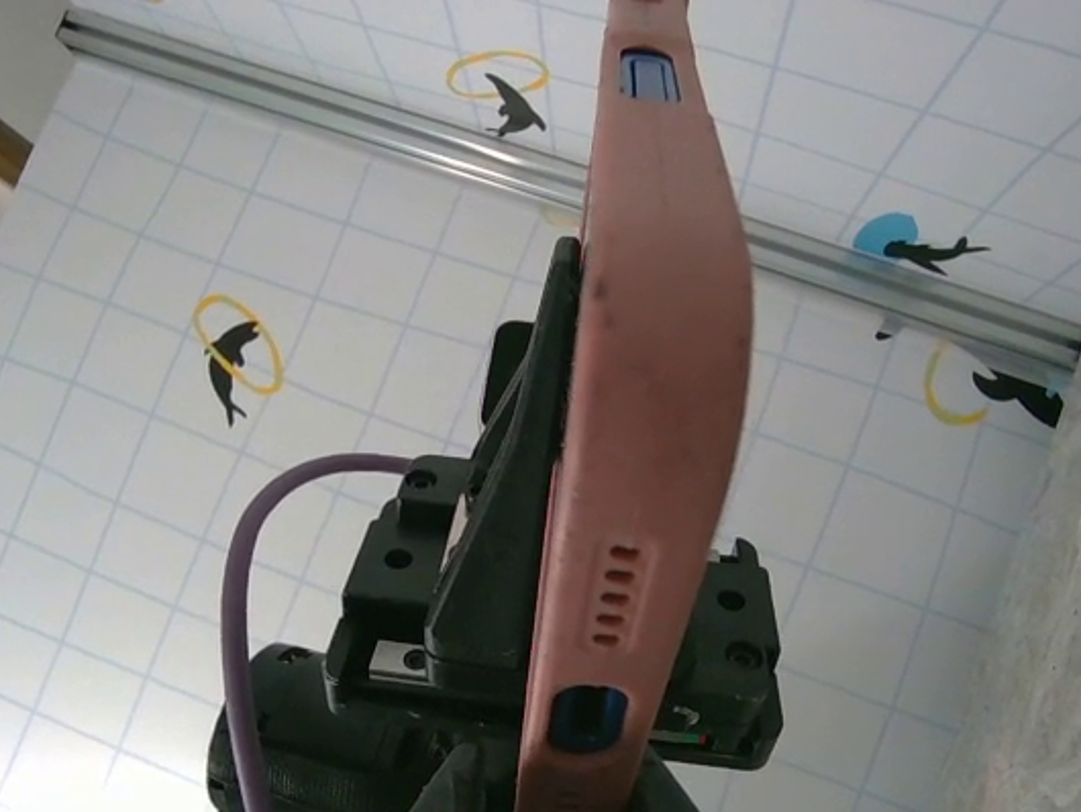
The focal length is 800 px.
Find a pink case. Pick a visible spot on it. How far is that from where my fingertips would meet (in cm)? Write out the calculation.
Where the fingertips would meet: pixel (551, 782), depth: about 9.5 cm
Pink case: pixel (663, 331), depth: about 5.0 cm
Forward = object depth - fingertip depth = 5.0 - 9.5 = -4.5 cm
Right of the fingertips: about 0.6 cm
Down from the fingertips: about -4.5 cm
Straight-line distance = sqrt(forward^2 + right^2 + down^2) = sqrt((-4.5)^2 + 0.6^2 + (-4.5)^2) = 6.4 cm
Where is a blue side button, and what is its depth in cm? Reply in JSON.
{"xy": [645, 70], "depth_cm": 7.9}
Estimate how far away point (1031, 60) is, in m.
0.416
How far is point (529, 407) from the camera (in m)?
0.144
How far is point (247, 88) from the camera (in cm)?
73.3
